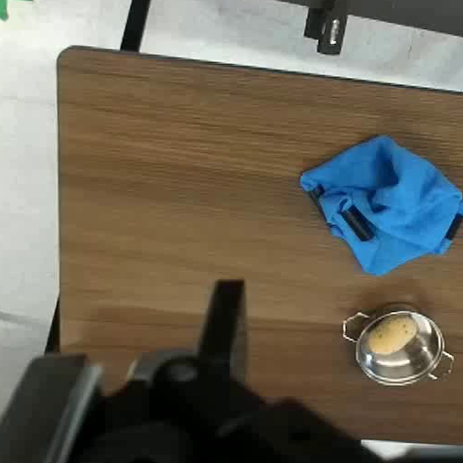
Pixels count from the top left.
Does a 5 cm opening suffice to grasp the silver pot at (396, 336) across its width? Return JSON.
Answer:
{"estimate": false}
